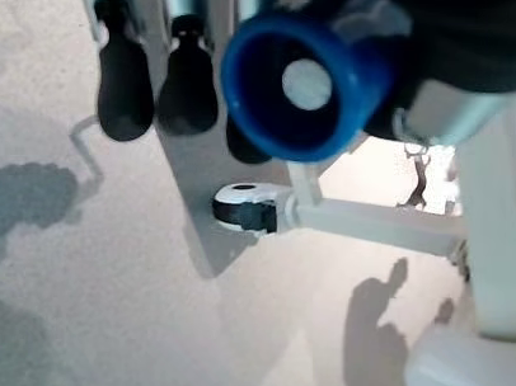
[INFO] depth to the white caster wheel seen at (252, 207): 58.8 centimeters
